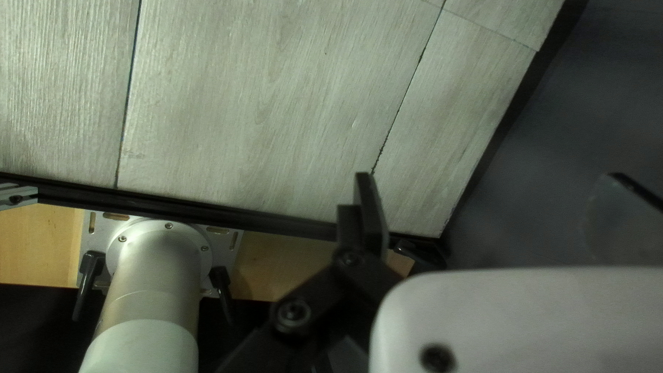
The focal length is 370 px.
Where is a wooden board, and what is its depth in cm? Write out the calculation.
Pixel: (475, 62)
Edges: (399, 231), (489, 30)
Size in pixels = √((489 − 399)² + (231 − 30)²) = 220 px
Physical size ≈ 29.4 cm
Distance from the camera = focal length × physical size ÷ size in pixels = 370 × 29.4 ÷ 220 = 49.4 cm
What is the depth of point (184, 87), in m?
0.392
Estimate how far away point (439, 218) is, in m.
0.572
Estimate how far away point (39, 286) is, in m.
0.474
